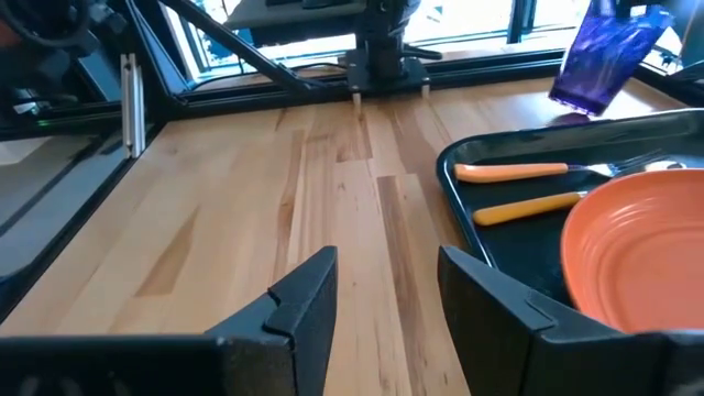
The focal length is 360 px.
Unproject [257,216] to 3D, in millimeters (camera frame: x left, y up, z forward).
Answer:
(100, -16, 360)

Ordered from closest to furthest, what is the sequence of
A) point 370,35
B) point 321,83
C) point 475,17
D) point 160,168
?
point 160,168 → point 370,35 → point 321,83 → point 475,17

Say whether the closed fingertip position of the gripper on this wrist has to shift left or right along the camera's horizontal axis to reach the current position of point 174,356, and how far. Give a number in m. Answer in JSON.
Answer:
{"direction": "left", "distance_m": 0.029}

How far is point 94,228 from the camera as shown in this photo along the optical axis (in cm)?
37.1

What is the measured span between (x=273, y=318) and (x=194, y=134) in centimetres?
52.9

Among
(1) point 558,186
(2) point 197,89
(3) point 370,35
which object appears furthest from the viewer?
(2) point 197,89

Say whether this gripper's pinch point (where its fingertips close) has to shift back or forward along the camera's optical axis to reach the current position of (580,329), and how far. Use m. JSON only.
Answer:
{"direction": "back", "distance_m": 0.050}

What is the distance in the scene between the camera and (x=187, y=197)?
1.312ft

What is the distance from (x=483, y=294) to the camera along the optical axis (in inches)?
2.96

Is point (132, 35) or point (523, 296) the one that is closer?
point (523, 296)

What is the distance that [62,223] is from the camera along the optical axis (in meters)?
0.382

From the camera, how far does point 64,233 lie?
36.8 cm

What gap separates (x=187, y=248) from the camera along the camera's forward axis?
13.13 inches

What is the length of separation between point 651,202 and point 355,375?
26.3 centimetres

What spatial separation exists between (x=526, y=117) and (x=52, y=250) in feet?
1.835

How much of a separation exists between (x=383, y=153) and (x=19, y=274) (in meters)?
0.378

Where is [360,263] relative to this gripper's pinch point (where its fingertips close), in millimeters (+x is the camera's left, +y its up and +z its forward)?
(8, -34, 188)

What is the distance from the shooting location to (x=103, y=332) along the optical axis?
267 mm

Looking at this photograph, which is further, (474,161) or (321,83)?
(321,83)

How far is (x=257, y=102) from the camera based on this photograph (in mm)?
566

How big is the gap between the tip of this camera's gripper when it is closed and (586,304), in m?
0.184

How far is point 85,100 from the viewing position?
60.1cm

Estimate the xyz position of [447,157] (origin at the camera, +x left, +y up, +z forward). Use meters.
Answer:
(-0.093, 0.044, 0.373)

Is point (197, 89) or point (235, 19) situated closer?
point (197, 89)

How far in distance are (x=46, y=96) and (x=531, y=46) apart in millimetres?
845

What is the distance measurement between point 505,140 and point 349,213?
0.625ft

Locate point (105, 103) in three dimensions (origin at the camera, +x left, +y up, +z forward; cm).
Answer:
(42.0, 16.0, 59.1)
